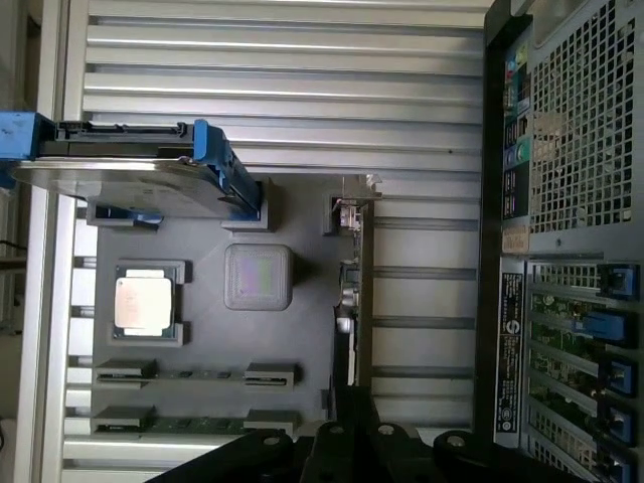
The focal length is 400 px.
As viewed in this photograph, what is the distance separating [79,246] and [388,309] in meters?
0.252

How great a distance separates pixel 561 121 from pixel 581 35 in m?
0.045

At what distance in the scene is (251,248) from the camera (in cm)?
17.0

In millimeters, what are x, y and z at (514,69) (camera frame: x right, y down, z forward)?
(142, -129, 287)

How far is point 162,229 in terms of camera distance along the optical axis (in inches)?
12.10

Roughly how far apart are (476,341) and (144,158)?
0.265m

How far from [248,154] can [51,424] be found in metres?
0.265

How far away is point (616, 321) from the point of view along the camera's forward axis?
0.591 ft

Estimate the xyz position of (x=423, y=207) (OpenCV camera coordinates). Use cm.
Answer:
(8.2, -3.1, 31.7)

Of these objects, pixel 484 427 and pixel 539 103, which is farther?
pixel 484 427

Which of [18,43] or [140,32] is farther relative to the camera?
[18,43]

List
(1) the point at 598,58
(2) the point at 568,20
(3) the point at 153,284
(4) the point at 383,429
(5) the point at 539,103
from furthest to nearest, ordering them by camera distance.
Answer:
1. (3) the point at 153,284
2. (5) the point at 539,103
3. (2) the point at 568,20
4. (1) the point at 598,58
5. (4) the point at 383,429

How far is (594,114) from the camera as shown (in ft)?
0.673

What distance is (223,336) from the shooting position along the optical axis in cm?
30.3

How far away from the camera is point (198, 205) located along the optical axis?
250 millimetres

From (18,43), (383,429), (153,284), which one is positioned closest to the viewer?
(383,429)

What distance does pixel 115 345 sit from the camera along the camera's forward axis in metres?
0.290

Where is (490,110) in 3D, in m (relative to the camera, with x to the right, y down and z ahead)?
(0.131, -0.106, 0.305)

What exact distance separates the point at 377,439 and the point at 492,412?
243 mm

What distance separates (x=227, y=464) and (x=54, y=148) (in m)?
0.143

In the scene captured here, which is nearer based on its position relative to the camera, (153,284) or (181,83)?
(153,284)

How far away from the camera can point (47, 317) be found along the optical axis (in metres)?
0.318

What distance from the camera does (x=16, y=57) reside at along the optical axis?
1046mm
